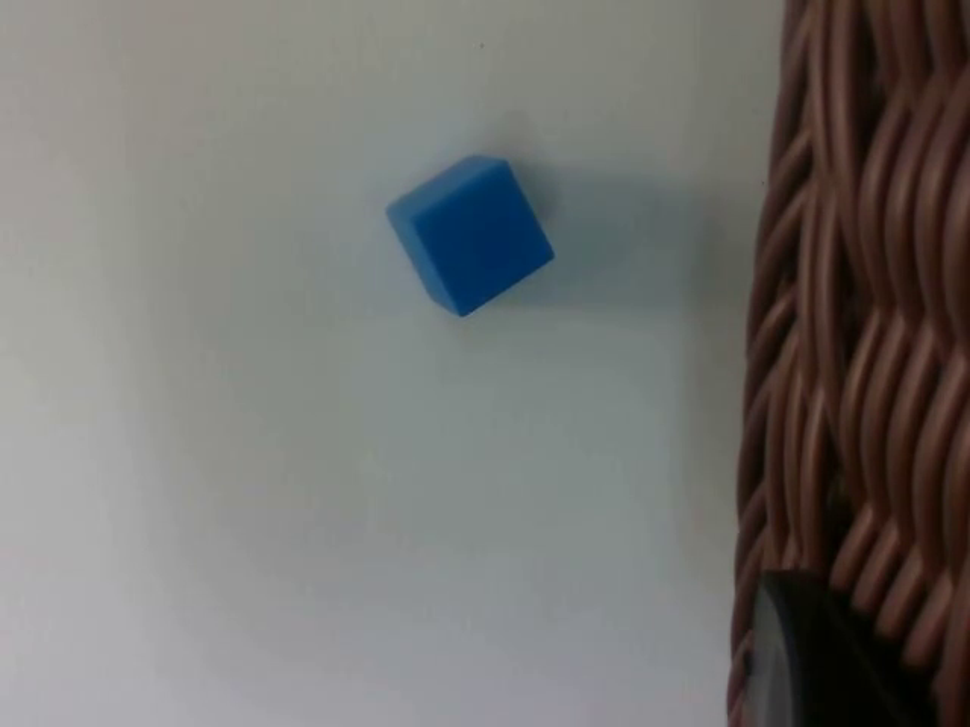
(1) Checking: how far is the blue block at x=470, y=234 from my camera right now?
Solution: 23.6 cm
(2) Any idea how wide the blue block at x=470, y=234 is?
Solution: 3.5 cm
